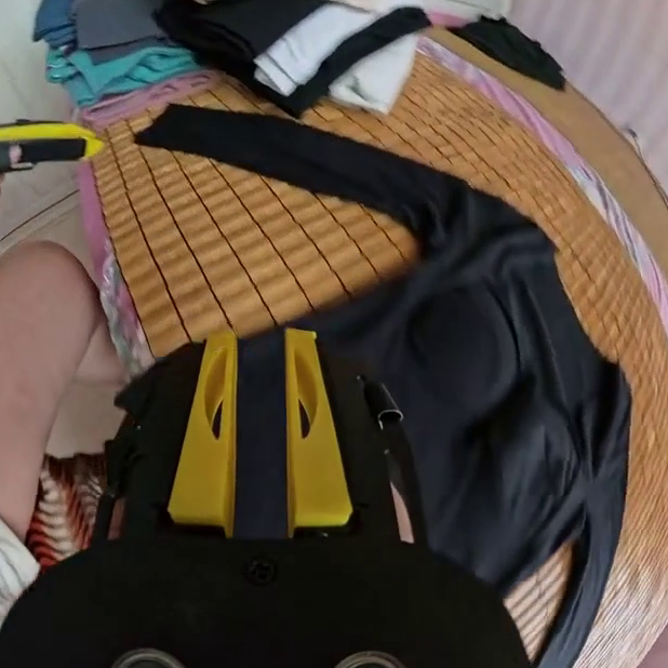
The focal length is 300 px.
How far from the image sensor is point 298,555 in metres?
0.046

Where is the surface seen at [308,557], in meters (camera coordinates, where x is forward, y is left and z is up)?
(0.046, 0.002, -0.040)

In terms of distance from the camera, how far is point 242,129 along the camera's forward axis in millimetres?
413

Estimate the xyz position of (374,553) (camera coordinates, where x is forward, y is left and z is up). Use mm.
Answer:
(49, -10, -40)

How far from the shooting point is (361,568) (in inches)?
1.82

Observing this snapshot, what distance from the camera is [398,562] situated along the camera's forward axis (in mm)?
48

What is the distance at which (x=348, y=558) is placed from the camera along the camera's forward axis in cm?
4.7

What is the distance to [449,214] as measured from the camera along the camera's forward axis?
0.414 m

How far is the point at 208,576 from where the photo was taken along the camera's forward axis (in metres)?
0.039

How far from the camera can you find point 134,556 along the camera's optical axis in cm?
3.8

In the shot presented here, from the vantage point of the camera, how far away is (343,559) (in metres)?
0.047
